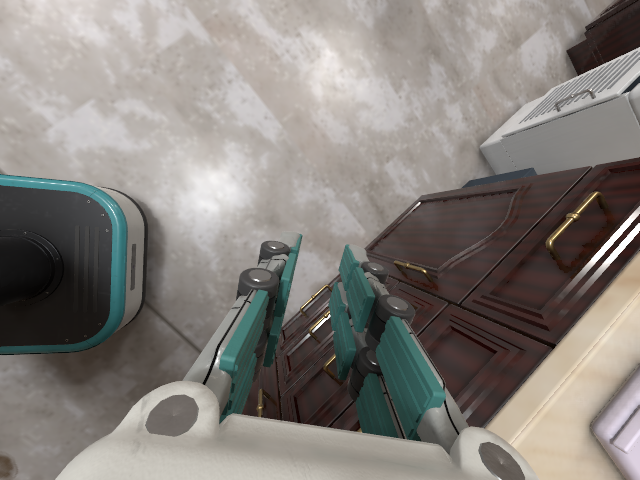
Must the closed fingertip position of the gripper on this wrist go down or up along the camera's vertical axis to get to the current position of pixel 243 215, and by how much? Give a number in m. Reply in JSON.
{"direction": "up", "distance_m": 0.120}

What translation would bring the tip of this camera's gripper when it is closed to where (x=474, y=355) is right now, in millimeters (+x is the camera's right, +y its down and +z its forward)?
(215, 132, 193)

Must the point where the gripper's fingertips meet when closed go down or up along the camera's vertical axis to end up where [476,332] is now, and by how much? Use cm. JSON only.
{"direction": "down", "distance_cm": 10.8}

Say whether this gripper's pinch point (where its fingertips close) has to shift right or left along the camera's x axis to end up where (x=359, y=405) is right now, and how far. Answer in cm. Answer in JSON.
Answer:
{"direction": "right", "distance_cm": 1.8}

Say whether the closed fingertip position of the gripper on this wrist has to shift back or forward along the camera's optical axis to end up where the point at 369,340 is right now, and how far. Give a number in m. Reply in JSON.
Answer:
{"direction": "back", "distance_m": 0.046}

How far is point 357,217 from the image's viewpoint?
103.2 cm

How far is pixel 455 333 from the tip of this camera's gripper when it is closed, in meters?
0.344

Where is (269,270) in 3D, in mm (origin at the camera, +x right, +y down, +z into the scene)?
(-20, 12, 99)

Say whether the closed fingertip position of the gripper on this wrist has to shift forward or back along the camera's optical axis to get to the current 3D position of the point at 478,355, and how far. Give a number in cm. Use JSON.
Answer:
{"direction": "forward", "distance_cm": 19.0}

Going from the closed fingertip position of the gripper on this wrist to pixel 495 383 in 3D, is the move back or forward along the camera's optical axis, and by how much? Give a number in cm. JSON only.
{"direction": "forward", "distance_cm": 14.9}

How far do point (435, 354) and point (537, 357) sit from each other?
0.127m

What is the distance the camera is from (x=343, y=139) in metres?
0.996

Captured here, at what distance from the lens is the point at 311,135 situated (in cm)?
96.7

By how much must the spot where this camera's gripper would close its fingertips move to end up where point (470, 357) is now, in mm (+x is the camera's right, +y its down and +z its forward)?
(211, 135, 195)

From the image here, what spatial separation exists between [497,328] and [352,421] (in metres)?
0.254

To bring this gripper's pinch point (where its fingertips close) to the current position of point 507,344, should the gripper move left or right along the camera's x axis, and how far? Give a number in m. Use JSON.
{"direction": "right", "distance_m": 0.245}

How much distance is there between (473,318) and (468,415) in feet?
0.475

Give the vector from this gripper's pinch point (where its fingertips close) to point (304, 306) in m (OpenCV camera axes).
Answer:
(-0.049, 0.193, 0.669)

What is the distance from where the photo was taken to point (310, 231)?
992 millimetres

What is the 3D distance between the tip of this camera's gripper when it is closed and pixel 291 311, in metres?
0.898
